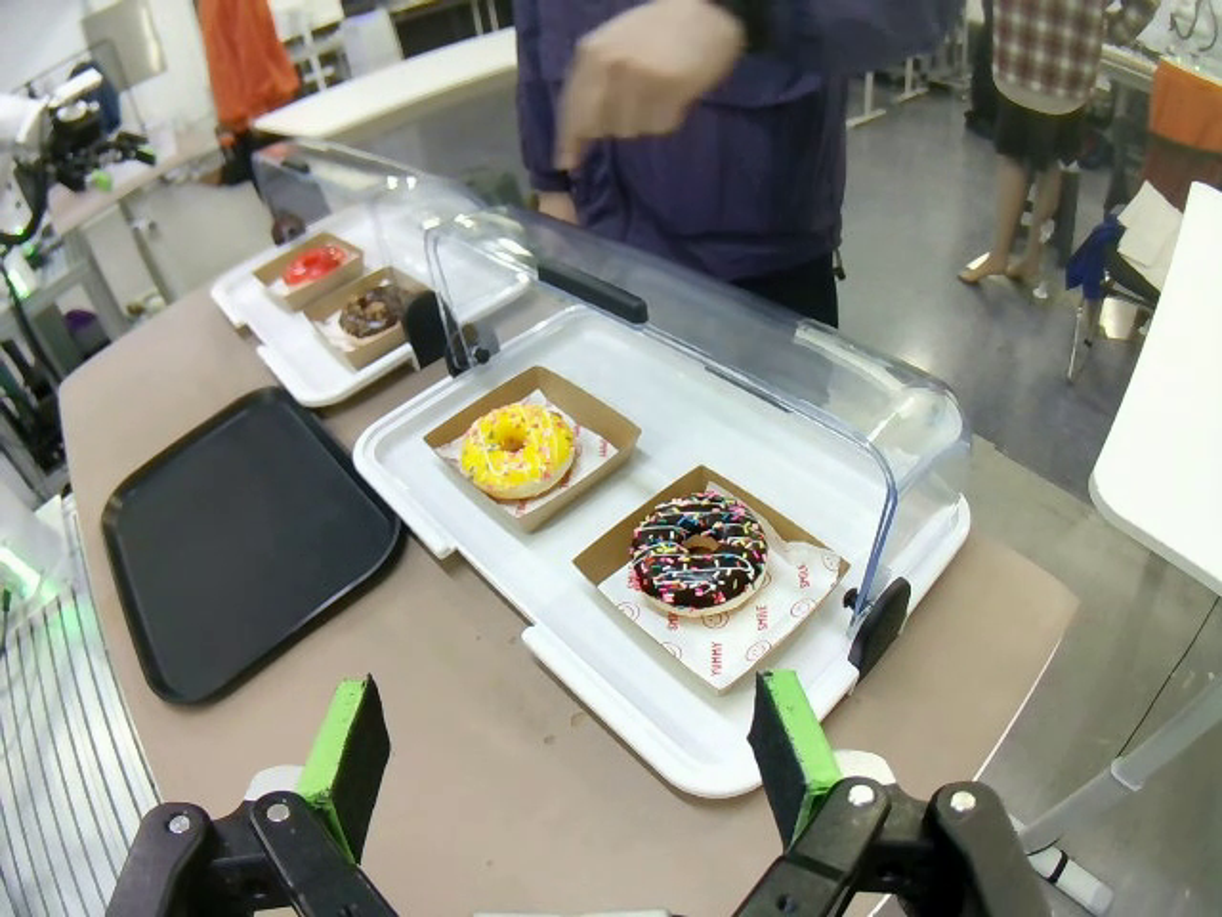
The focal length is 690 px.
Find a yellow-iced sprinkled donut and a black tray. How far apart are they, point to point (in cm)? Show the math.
Yellow-iced sprinkled donut: at (520, 447), depth ≈ 57.7 cm
Black tray: at (249, 530), depth ≈ 57.4 cm
Gap across the image ≈ 26.7 cm
Depth gap = 57.7 - 57.4 = 0.3 cm
Total distance = sqrt(gap across the image^2 + depth gap^2) = sqrt(26.7^2 + 0.3^2) = 26.7 cm
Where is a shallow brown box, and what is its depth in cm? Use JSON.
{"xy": [562, 392], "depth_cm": 61.4}
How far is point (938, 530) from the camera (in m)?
0.422
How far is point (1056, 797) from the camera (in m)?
1.019
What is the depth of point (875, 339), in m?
2.139
